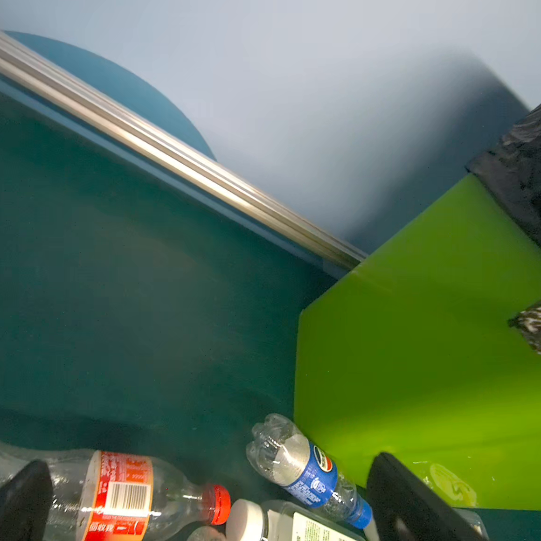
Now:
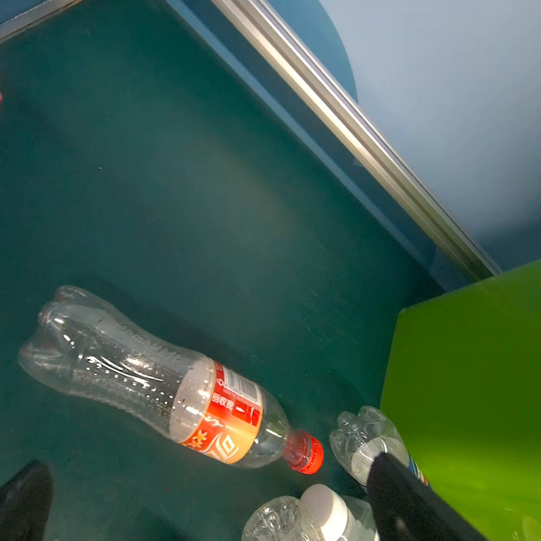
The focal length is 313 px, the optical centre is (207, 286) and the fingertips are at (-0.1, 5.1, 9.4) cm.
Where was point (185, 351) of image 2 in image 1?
[75, 452]
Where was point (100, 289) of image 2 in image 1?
out of view
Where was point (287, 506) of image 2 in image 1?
[205, 533]
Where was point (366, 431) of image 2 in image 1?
[272, 437]
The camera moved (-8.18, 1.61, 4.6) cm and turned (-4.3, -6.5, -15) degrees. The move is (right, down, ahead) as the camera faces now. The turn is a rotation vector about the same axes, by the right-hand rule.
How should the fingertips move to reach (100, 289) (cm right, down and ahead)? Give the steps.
Same point in image 1: out of view, so can't triangulate
Depth by eye ≈ 25.9 cm
Right of the camera = (x - centre x) · depth / focal length = (100 - 207) · 25.9 / 313 = -8.9 cm
Down from the camera = (y - centre y) · depth / focal length = (289 - 286) · 25.9 / 313 = 0.2 cm
From the fingertips = (right, down, depth) - fingertips = (-8.9, 0.2, 25.9) - (-0.1, 5.1, 9.4) = (-8.8, -4.9, 16.5) cm
Would the fingertips close on that exact spot? no
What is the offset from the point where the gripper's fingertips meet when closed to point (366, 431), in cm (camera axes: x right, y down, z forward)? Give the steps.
Same point in image 1: (272, 437)
Lens distortion: small
Without the rotation = (272, 437) rotated by (4.3, 6.5, 15) degrees = (268, 428)
Shift in x = 268 - 366 = -98 px
Pixels from centre = 268 - 207 = 61 px
Depth = (focal length · move right - pixels from centre · move ahead) / shift = (313 · (-8.18) - 61 · 4.6) / (-98) = (-2560.34 - 280.6) / (-98) = -2840.94 / (-98) = 29.0 cm
Right of the camera ≈ 14.7 cm
Down from the camera ≈ 12.5 cm
From the fingertips = (right, down, depth) - fingertips = (14.7, 12.5, 29.0) - (-0.1, 5.1, 9.4) = (14.8, 7.4, 19.6) cm
Would the fingertips close on that exact spot? no
